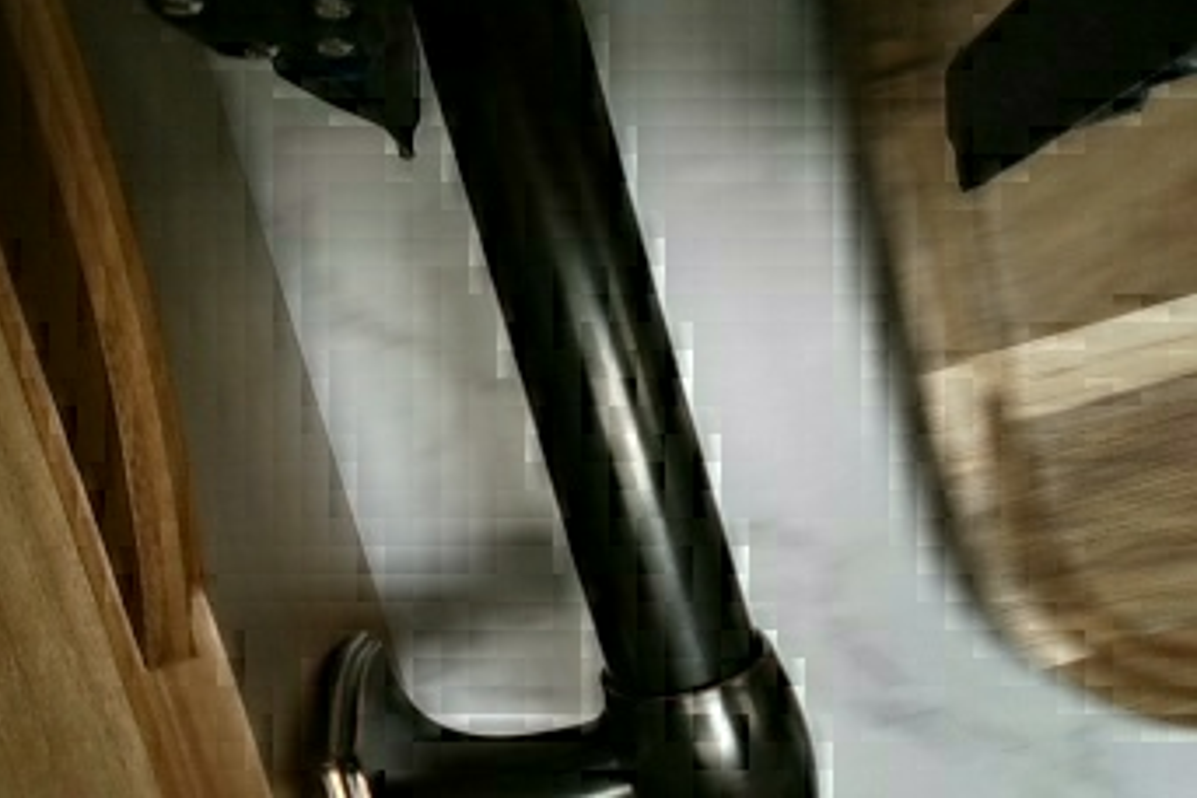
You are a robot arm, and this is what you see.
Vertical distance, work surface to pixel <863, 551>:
0.0 cm.
